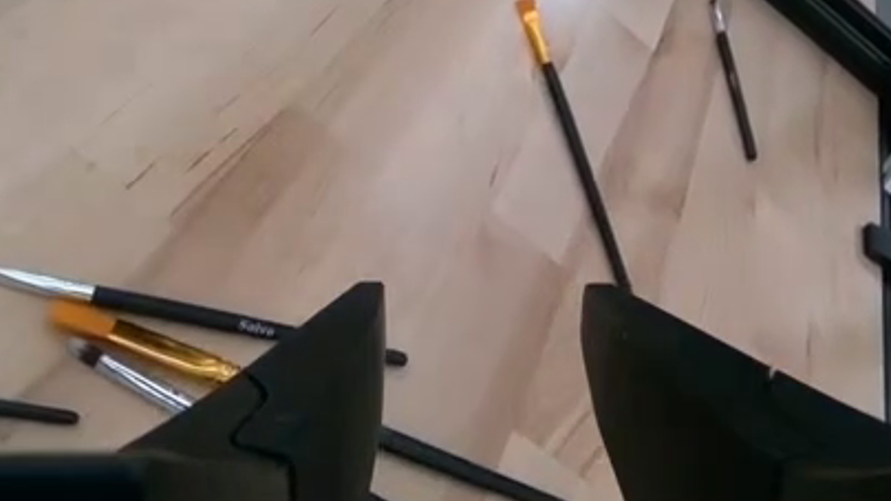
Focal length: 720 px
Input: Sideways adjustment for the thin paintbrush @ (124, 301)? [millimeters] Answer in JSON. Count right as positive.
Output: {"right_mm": -101}
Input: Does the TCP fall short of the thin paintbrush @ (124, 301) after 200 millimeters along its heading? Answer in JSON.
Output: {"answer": false}
